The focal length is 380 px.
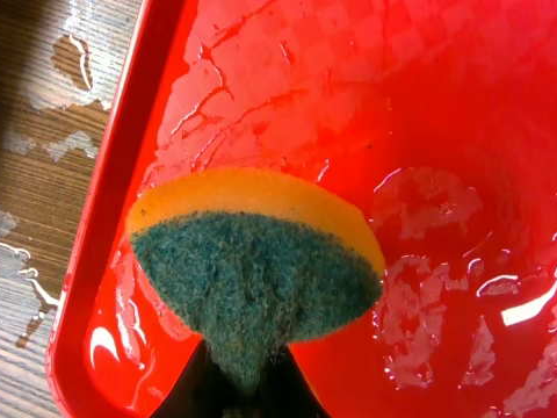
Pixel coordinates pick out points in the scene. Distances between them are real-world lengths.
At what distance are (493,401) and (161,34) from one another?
0.805 ft

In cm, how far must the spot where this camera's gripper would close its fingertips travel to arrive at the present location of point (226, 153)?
10.6

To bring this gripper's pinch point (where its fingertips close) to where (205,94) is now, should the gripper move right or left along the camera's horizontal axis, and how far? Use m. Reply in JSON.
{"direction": "left", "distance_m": 0.025}

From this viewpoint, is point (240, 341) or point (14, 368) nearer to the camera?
point (240, 341)

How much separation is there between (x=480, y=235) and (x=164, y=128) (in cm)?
16.1

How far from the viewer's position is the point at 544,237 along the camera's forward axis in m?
0.192

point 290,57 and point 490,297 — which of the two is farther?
point 490,297

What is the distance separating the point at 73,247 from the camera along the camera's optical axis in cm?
17.0

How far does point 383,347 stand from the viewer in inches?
7.77

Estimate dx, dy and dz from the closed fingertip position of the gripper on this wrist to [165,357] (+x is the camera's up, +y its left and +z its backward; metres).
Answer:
(-0.045, 0.050, -0.100)

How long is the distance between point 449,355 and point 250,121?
15.5 cm

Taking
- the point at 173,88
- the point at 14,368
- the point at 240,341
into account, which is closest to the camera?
the point at 240,341

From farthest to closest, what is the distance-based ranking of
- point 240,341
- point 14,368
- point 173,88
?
point 14,368 → point 173,88 → point 240,341

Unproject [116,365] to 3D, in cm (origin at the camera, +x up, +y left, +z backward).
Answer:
(-8.4, 8.7, -19.4)

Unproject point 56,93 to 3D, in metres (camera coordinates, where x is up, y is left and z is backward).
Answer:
(0.057, 0.109, -0.175)

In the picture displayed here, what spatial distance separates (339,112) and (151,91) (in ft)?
0.291

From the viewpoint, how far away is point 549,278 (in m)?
0.195

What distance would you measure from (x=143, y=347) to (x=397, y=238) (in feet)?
0.467

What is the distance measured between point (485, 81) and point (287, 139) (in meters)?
0.094

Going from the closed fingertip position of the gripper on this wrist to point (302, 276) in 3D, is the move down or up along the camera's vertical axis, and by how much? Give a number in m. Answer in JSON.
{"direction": "up", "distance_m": 0.021}

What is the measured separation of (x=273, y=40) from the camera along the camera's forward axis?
0.570 ft

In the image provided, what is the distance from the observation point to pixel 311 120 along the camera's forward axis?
0.180 meters

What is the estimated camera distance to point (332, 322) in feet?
0.266

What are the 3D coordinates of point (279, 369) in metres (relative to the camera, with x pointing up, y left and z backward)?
(-0.030, 0.000, -0.070)

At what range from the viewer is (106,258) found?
184mm

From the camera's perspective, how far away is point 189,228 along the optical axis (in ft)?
0.247
